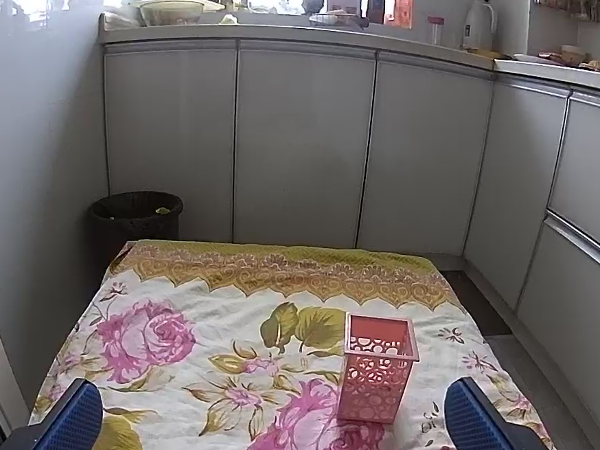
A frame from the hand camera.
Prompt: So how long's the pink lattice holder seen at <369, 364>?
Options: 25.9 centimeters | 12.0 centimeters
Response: 12.0 centimeters

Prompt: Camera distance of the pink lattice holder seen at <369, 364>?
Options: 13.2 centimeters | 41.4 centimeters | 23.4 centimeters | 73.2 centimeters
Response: 41.4 centimeters

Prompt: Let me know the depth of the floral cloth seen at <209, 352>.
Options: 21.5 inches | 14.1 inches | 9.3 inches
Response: 21.5 inches

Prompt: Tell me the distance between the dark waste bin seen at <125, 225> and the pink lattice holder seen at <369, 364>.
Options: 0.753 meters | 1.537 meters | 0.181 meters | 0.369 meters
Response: 0.753 meters

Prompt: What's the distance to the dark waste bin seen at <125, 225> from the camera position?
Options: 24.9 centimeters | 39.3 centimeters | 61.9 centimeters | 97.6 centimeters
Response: 97.6 centimeters

